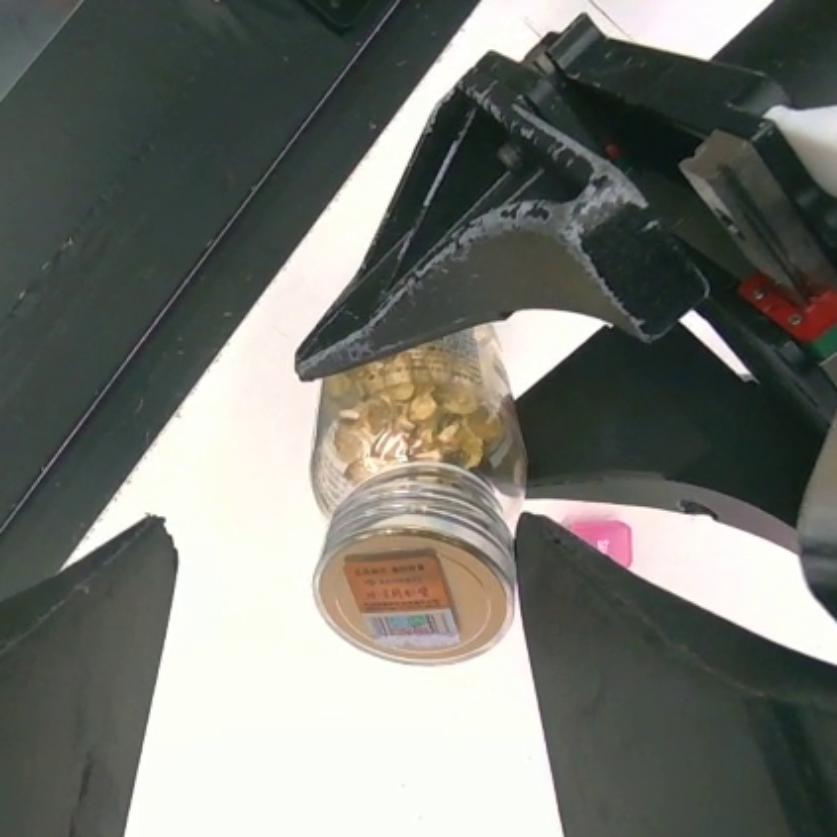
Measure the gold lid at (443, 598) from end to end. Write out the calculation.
Real size ≈ 3.9 cm
Opposite edges: (317, 598), (513, 598)
Size in pixels = 513 - 317 = 196 px
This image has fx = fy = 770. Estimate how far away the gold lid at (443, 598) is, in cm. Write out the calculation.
Depth = focal length × real size / size in pixels = 770 × 3.9 / 196 = 15.3 cm
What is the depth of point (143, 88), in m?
0.407
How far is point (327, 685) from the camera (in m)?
0.448
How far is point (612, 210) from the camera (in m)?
0.095
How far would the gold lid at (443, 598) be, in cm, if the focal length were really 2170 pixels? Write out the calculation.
Depth = focal length × real size / size in pixels = 2170 × 3.9 / 196 = 43.2 cm
